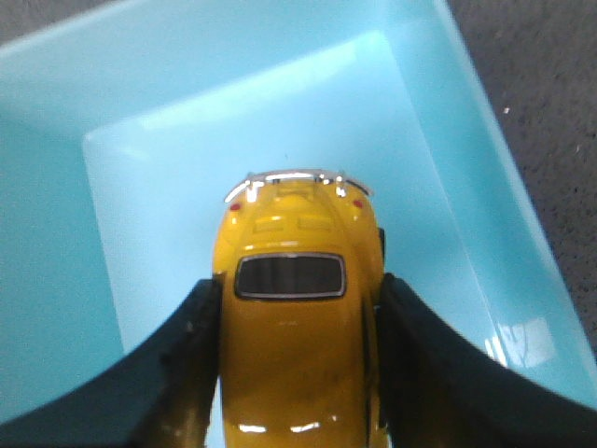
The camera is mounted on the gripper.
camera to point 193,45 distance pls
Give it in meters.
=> 0.249
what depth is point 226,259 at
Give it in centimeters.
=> 11.7
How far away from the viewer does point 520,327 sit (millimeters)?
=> 237
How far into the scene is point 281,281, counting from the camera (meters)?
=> 0.107
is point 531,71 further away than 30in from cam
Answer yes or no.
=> no
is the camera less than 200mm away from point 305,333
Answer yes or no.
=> yes
